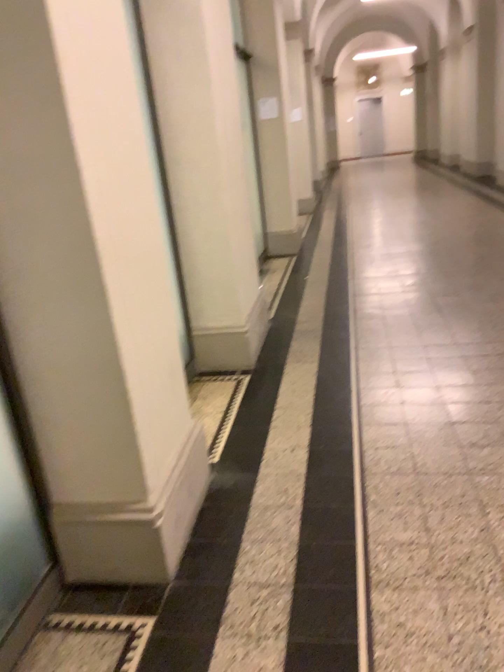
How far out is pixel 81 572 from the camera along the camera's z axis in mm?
1853

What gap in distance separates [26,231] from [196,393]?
6.08ft

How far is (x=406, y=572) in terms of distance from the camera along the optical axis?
1.78 meters

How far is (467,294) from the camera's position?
14.9ft

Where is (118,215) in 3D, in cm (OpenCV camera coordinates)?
(-42, -36, 177)

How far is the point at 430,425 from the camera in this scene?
2.63m

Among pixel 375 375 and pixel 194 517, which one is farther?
pixel 375 375

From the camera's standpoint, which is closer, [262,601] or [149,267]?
[262,601]

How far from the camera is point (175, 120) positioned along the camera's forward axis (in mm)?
3068

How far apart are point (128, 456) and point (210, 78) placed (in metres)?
2.30

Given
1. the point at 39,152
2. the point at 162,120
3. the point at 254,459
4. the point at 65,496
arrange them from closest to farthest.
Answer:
the point at 39,152
the point at 65,496
the point at 254,459
the point at 162,120

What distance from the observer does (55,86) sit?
55.5 inches

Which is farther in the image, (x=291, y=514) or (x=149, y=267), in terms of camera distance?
(x=291, y=514)

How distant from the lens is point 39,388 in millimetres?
1677

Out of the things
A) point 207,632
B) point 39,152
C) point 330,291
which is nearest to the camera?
point 39,152

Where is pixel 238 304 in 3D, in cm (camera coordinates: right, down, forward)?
(-8, -16, 365)

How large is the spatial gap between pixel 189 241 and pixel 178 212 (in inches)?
6.9

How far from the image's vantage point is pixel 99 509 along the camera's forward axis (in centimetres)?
178

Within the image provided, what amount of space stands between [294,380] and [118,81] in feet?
6.51

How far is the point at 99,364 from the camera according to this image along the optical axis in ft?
5.34

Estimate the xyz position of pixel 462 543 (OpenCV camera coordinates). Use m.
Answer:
(0.71, 0.72, 1.88)

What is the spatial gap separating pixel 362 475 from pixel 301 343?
1637 mm

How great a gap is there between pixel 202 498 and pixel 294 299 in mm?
2831
